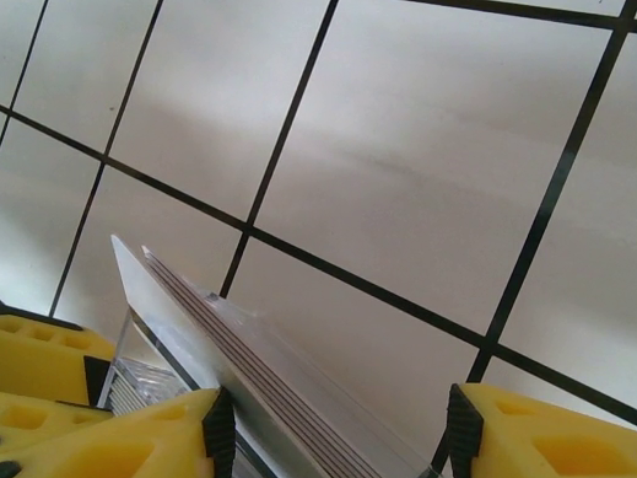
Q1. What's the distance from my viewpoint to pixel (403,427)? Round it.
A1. Approx. 15 centimetres.

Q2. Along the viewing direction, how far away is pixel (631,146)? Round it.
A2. Approx. 13 centimetres.

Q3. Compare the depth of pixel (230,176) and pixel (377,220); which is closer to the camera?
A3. Pixel (377,220).

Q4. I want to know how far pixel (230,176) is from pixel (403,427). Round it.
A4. Approx. 12 centimetres.

